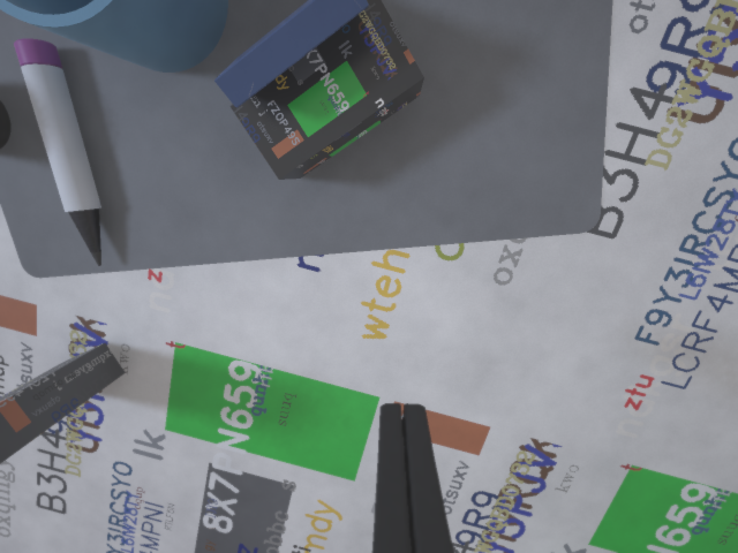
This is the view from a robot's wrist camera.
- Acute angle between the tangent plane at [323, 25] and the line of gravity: 65 degrees
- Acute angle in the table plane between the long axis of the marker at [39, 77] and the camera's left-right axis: 84 degrees
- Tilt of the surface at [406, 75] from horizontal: 0 degrees
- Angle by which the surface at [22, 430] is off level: 90 degrees
